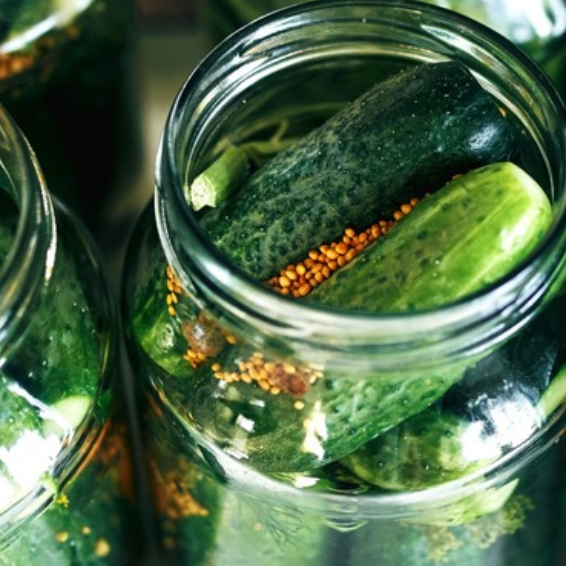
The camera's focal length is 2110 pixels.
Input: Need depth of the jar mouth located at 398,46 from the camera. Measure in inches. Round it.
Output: About 18 inches.
